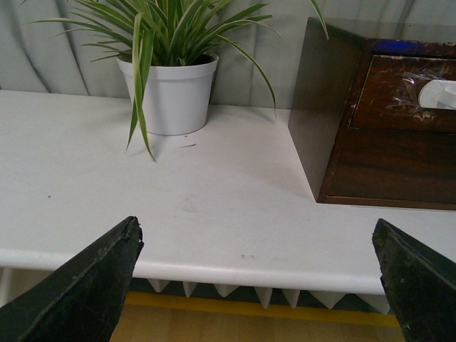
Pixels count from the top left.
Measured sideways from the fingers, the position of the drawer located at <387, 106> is 6.7 inches right.
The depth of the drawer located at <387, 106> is 12.5 inches.
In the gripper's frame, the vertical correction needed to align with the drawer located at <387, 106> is 0.9 inches down.
